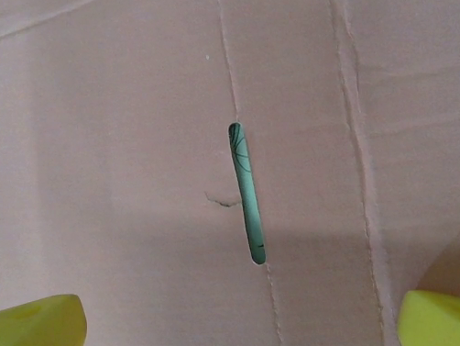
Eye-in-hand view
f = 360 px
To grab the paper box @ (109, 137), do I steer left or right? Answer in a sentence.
It's left for the paper box @ (109, 137).

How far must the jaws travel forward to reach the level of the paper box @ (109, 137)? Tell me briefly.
Around 0.039 metres to go.

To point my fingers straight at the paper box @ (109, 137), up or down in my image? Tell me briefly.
Up, as the camera sees it.

